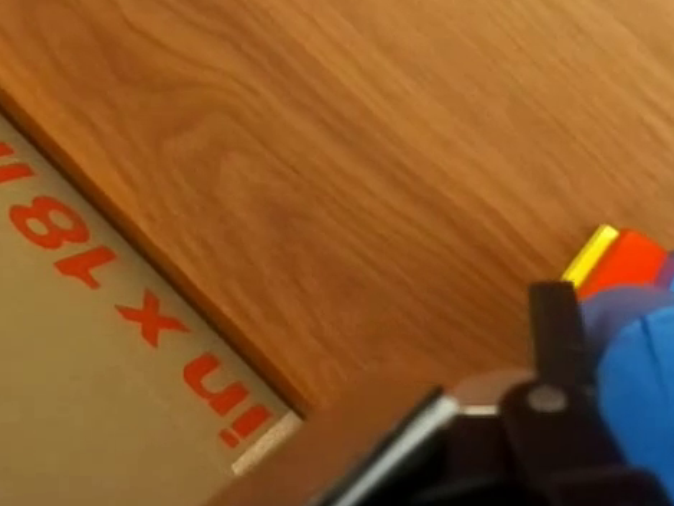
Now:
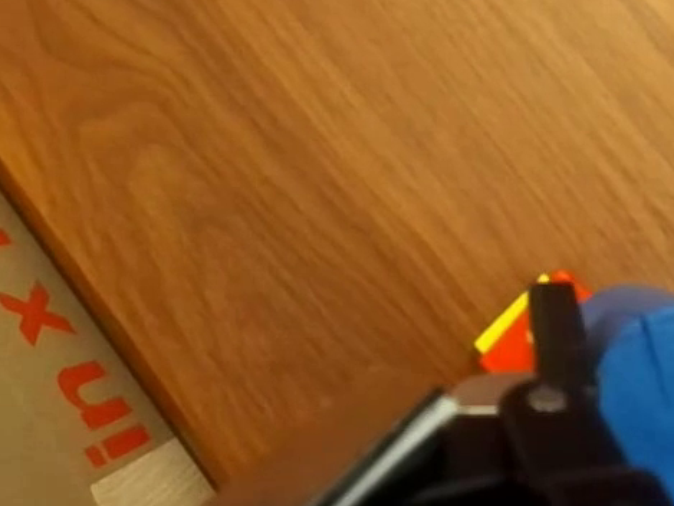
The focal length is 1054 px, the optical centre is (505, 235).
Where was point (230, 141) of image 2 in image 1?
[301, 139]
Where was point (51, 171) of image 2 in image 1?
[143, 190]
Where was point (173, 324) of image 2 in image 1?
[276, 312]
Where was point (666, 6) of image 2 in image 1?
out of view
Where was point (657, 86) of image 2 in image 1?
out of view
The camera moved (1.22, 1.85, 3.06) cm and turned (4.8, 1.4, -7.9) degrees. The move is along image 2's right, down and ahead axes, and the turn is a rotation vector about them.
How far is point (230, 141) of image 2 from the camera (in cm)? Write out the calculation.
Same point in image 1: (301, 139)
Lens distortion: small
With the camera's turn undone = (301, 139) rotated by (-4.8, -1.4, 7.9) degrees = (284, 198)
Shift in y = 198 - 141 = 57 px
Pixels from centre = 198 - 235 = -37 px
Depth = (focal length × move down - pixels from centre × move ahead) / shift = (1054 × 1.85 - (-37) × 3.06) / 57 = (1949.9 - (-113.22)) / 57 = 2063.12 / 57 = 36.2 cm
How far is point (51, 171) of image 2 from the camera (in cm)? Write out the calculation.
Same point in image 1: (143, 190)
Lens distortion: small
With the camera's turn undone = (143, 190) rotated by (-4.8, -1.4, 7.9) degrees = (118, 227)
Shift in x = 118 - 51 = 67 px
Pixels from centre = 118 - 505 = -387 px
Depth = (focal length × move right - pixels from centre × move ahead) / shift = (1054 × 1.22 - (-387) × 3.06) / 67 = (1285.88 - (-1184.22)) / 67 = 2470.1 / 67 = 36.9 cm
